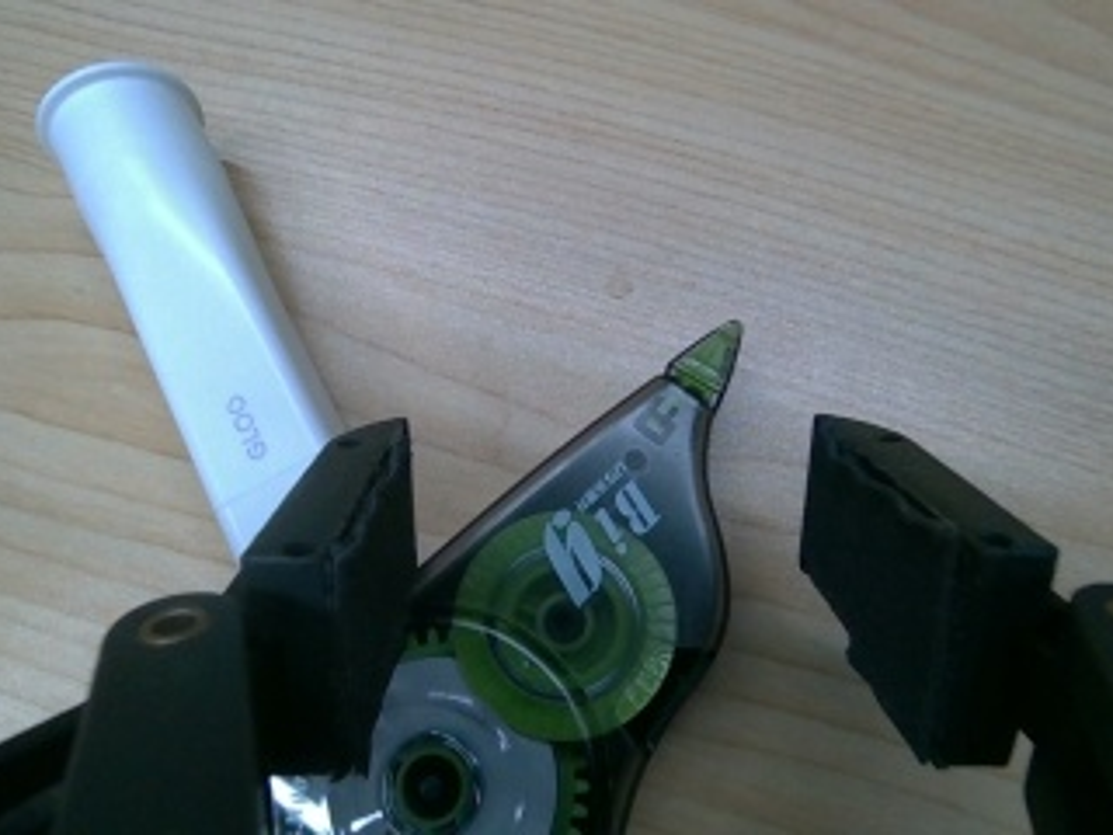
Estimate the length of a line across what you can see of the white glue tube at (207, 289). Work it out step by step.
Real size ≈ 2.1 cm
Edge pixels: (137, 322), (263, 263)
Size in pixels = √((263 − 137)² + (322 − 263)²) = 139 px
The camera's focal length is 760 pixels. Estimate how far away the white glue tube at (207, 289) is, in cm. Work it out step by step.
Depth = focal length × real size ÷ size in pixels = 760 × 2.1 ÷ 139 = 11.5 cm
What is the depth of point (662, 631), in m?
0.104
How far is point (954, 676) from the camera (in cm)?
6.9
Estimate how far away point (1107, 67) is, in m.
0.141
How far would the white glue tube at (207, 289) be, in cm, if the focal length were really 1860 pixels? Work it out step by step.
Depth = focal length × real size ÷ size in pixels = 1860 × 2.1 ÷ 139 = 28.1 cm
